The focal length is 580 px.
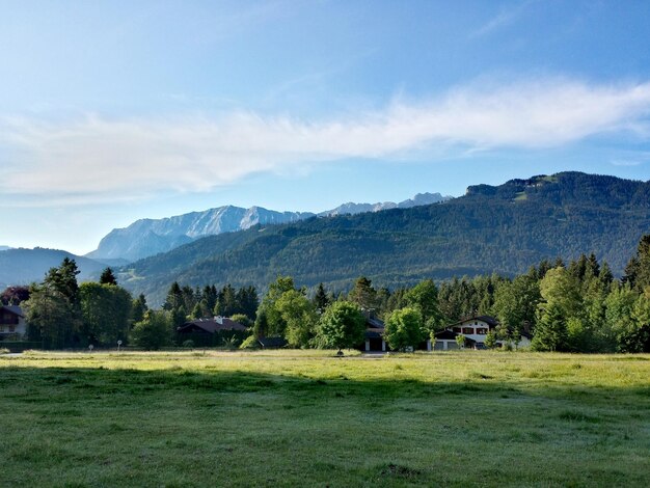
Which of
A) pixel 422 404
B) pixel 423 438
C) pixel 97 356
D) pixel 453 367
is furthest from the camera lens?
pixel 97 356

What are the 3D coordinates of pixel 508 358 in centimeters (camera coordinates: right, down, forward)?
(2129, 1333, 6681)

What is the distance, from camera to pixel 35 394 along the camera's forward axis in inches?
1174

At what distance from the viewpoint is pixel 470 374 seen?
43.1 m

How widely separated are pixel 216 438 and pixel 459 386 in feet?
69.6

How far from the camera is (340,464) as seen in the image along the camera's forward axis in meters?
15.2

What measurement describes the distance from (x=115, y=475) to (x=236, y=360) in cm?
4855

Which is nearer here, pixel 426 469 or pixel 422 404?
pixel 426 469

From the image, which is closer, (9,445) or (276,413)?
(9,445)

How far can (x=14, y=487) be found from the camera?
1283 cm

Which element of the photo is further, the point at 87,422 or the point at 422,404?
the point at 422,404

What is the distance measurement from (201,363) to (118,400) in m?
26.1

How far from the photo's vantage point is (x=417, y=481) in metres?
13.9

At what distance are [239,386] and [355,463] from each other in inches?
807

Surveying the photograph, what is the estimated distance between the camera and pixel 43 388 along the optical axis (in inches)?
1261

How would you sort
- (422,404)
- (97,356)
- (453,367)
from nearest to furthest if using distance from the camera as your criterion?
1. (422,404)
2. (453,367)
3. (97,356)

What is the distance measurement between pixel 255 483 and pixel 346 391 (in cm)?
2015

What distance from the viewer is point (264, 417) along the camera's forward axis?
23.7m

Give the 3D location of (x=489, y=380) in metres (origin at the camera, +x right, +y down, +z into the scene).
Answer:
(11.44, 9.49, 39.97)

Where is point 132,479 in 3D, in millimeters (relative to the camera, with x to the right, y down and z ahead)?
(-4563, 5571, 13625)

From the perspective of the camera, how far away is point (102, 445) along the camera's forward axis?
1709 centimetres

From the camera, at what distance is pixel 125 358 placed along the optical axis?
65.3m

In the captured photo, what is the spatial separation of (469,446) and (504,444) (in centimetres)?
142
